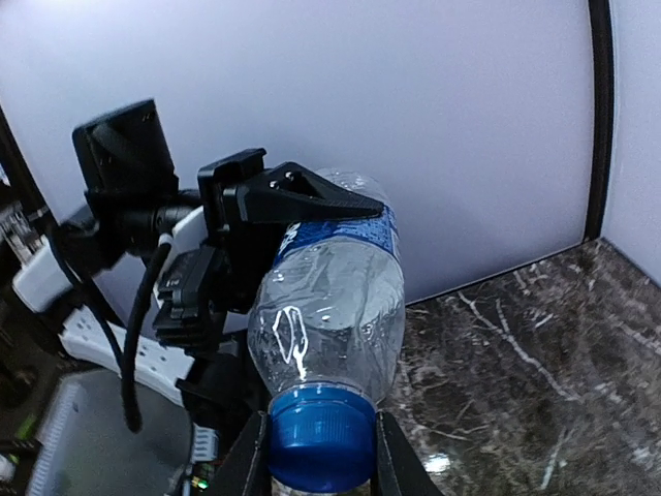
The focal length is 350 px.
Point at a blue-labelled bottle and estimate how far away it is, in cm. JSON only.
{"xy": [326, 315], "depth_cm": 10.9}
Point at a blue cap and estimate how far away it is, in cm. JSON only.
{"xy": [322, 428], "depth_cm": 7.7}
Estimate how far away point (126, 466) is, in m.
0.455
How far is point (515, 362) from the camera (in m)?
0.434
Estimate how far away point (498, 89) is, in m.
0.470
